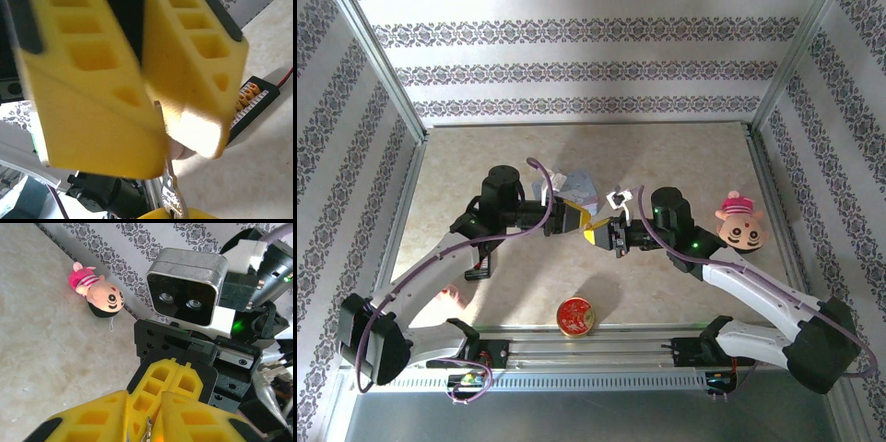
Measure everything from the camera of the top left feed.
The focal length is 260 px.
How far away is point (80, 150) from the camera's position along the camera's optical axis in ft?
0.210

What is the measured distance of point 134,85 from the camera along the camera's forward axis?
0.202ft

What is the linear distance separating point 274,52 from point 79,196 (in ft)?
1.461

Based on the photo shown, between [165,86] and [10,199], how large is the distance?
847mm

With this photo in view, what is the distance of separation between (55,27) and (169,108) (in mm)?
47

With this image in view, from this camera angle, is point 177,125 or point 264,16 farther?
point 264,16

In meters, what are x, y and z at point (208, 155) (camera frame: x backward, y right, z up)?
(-0.076, 0.019, -0.014)

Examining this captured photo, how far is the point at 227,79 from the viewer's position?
0.234 ft

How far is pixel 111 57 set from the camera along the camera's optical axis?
6.8cm

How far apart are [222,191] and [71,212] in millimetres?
430

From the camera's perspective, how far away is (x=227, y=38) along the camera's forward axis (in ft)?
0.270

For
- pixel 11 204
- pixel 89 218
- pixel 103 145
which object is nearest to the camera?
pixel 103 145

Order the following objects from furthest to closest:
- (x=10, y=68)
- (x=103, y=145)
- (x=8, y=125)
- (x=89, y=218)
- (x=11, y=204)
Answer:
(x=11, y=204)
(x=89, y=218)
(x=8, y=125)
(x=10, y=68)
(x=103, y=145)

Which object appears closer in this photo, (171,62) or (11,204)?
(171,62)

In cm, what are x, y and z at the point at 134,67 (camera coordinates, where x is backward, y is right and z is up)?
(-6.6, -0.3, 1.0)

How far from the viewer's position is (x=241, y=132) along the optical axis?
0.428m

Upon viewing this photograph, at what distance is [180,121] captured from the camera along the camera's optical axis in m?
0.091

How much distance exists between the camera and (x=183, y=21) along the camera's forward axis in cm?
8.6

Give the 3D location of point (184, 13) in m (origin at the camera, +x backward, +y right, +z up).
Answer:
(-0.086, 0.013, 0.031)

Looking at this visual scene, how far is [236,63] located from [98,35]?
40 millimetres

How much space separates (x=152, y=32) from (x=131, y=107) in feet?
0.163

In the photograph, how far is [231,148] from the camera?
0.422m

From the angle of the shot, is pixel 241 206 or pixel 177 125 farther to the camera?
pixel 241 206
